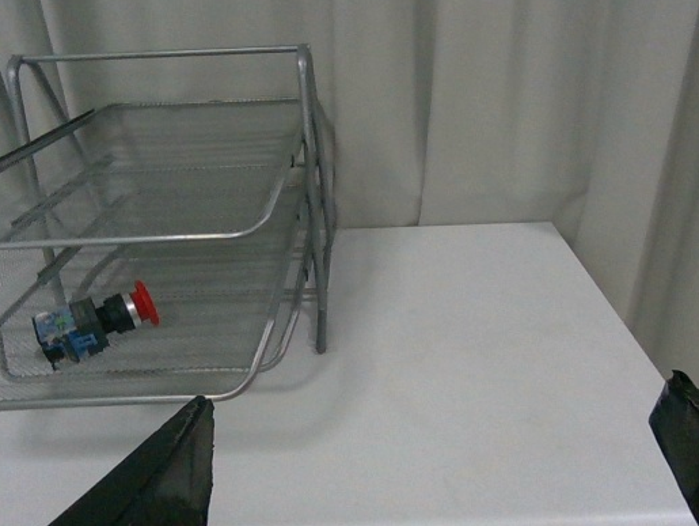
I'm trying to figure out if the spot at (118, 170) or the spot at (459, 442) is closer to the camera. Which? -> spot at (459, 442)
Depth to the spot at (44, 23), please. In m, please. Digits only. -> 0.629
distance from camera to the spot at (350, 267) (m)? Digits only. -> 0.672
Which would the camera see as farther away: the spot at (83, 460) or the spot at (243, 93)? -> spot at (243, 93)
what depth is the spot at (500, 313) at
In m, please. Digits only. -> 0.574
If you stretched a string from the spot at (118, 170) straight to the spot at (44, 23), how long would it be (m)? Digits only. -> 0.177
